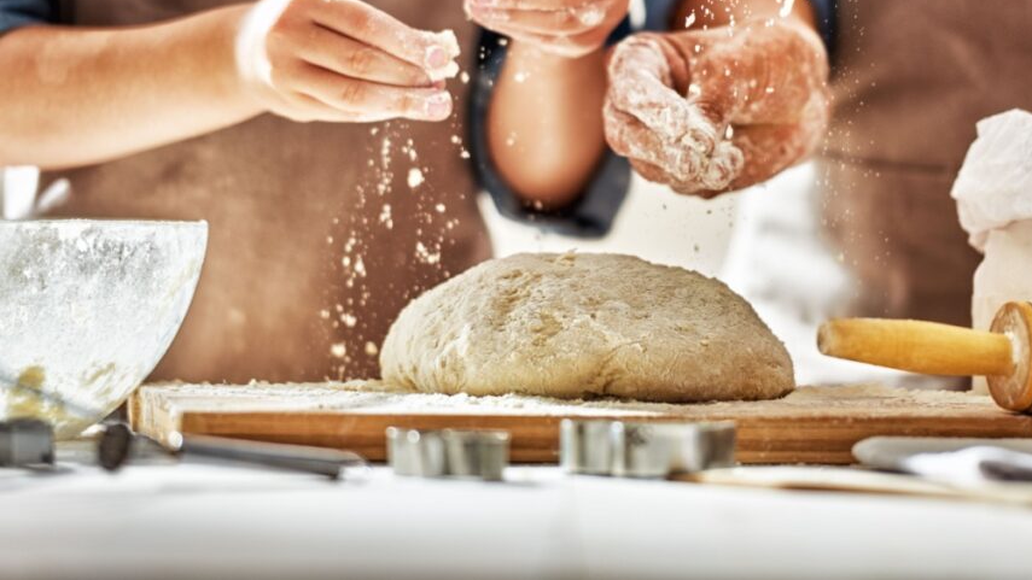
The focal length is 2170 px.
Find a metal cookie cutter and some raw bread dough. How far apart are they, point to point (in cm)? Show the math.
Metal cookie cutter: at (645, 446), depth ≈ 96.2 cm
Raw bread dough: at (584, 334), depth ≈ 112.3 cm
Gap in the image plane ≈ 4.7 cm
Depth gap = 112.3 - 96.2 = 16.1 cm
Distance = √(gap in the image plane² + depth gap²) = √(4.7² + 16.1²) = 16.8 cm
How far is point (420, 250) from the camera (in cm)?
150.0
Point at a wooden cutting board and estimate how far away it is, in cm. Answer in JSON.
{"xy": [536, 419], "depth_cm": 103.4}
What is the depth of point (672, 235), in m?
1.538
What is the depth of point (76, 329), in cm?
103.7
